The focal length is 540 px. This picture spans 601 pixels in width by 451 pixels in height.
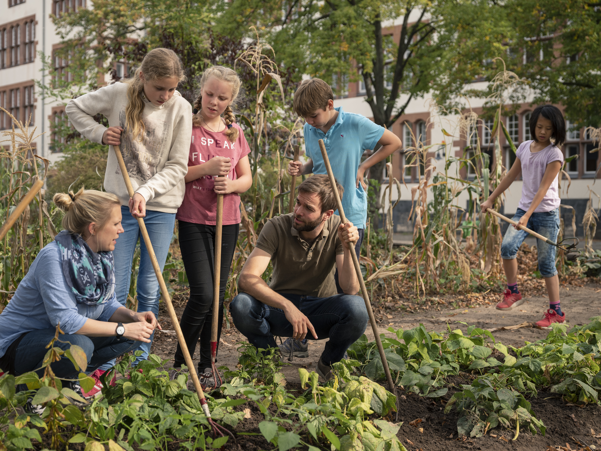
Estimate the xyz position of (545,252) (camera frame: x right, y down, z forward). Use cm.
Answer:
(204, 22, 450)

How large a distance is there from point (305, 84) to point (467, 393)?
183 centimetres

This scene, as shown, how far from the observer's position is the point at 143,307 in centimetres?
277

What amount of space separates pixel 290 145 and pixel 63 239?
2.92 meters

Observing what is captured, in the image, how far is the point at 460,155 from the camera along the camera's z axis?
2064 centimetres

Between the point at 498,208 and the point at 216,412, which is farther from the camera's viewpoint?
the point at 498,208

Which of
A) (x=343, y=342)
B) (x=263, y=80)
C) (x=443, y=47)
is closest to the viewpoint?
(x=343, y=342)

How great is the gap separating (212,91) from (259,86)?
1279 mm

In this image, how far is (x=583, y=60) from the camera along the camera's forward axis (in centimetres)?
1222

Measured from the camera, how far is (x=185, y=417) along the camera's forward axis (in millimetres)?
1939

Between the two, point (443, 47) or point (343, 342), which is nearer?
point (343, 342)

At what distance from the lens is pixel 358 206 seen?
3.25 meters

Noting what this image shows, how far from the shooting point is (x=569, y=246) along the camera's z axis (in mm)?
4746

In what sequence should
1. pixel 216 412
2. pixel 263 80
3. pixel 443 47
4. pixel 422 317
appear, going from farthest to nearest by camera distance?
1. pixel 443 47
2. pixel 422 317
3. pixel 263 80
4. pixel 216 412

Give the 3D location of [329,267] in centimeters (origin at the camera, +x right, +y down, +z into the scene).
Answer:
(16, 23, 300)

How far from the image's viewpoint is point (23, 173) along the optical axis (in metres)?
3.92

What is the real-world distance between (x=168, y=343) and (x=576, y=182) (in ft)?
58.5

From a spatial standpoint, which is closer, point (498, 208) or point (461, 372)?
point (461, 372)

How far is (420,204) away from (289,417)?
374 cm

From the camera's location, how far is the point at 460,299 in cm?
573

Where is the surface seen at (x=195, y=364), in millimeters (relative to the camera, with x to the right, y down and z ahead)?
(-640, 845, 3295)

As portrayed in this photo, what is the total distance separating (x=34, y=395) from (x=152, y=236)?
114 cm

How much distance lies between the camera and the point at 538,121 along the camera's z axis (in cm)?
437
